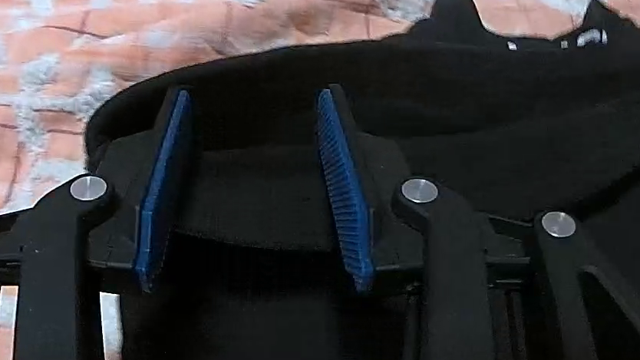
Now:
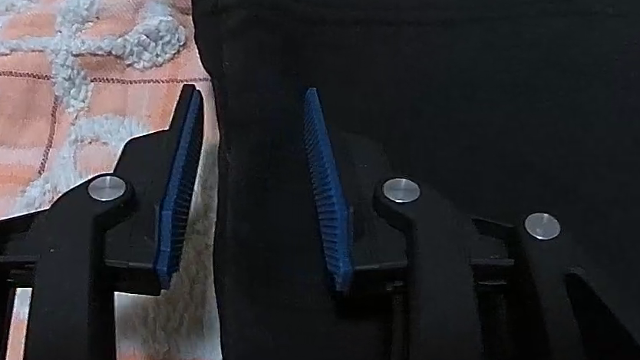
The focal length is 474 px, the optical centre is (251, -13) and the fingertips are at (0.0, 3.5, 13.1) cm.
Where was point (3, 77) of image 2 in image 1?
out of view
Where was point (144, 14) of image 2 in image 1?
[91, 79]
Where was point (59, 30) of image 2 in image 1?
[22, 89]
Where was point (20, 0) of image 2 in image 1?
out of view
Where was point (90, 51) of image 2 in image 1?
[47, 108]
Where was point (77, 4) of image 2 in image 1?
[36, 69]
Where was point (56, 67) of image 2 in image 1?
[20, 119]
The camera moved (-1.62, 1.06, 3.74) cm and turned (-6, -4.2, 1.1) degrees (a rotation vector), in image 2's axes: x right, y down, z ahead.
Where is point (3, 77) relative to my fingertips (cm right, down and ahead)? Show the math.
Same point in image 1: out of view, so can't triangulate
Estimated depth ≈ 14.2 cm
Right of the camera ≈ -8.4 cm
Down from the camera ≈ 3.0 cm
From the fingertips = (right, down, depth) − fingertips = (-8.4, 3.0, 14.2) − (0.0, 3.5, 13.1) = (-8.4, -0.5, 1.1) cm
Would the fingertips close on that exact spot? no
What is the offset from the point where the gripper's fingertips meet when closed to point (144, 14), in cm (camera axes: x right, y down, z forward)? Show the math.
Same point in image 1: (91, 79)
Lens distortion: too large to triangulate
Estimated depth ≈ 16.1 cm
Right of the camera = (x − centre x) × depth / focal length = (144 − 251) × 16.1 / 474 = -3.6 cm
Down from the camera = (y − centre y) × depth / focal length = (14 − (-13)) × 16.1 / 474 = 0.9 cm
From the fingertips = (right, down, depth) − fingertips = (-3.6, 0.9, 16.1) − (0.0, 3.5, 13.1) = (-3.6, -2.6, 3.0) cm
Would the fingertips close on that exact spot? no
